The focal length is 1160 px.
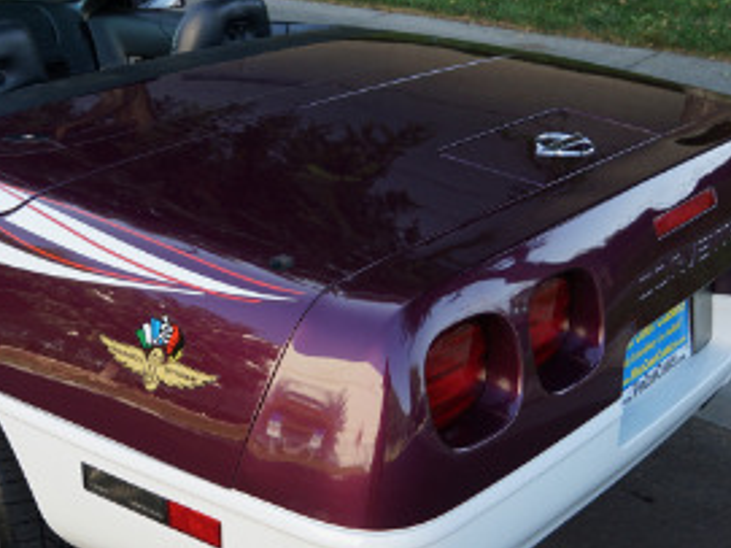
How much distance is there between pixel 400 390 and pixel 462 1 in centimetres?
748

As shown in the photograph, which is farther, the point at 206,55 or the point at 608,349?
the point at 206,55

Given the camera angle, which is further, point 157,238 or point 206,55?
point 206,55

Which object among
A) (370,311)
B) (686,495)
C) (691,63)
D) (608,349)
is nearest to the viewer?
(370,311)

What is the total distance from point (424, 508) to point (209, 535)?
1.26 ft

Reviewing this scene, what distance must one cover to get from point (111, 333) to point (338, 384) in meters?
0.47

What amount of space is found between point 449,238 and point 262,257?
13.1 inches

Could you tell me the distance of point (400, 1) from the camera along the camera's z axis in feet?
29.8

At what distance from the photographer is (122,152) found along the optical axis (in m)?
2.43

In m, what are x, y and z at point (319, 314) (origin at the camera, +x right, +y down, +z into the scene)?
(-0.07, 0.07, 1.88)

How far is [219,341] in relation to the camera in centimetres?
194

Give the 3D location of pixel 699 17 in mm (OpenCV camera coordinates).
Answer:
(2200, -1702, 8192)

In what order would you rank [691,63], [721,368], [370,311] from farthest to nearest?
[691,63], [721,368], [370,311]

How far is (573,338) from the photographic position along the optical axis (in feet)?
7.37

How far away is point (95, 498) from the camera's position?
2.14 meters

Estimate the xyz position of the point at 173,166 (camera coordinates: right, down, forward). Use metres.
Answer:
(-0.39, -0.22, 2.36)

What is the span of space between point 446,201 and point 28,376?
0.87 metres

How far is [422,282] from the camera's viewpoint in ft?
6.34

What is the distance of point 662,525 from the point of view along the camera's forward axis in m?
3.18

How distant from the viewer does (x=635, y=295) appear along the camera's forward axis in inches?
91.4

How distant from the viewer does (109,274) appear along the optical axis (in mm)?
2075

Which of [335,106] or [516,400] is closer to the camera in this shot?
[516,400]

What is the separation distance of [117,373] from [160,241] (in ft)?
0.83
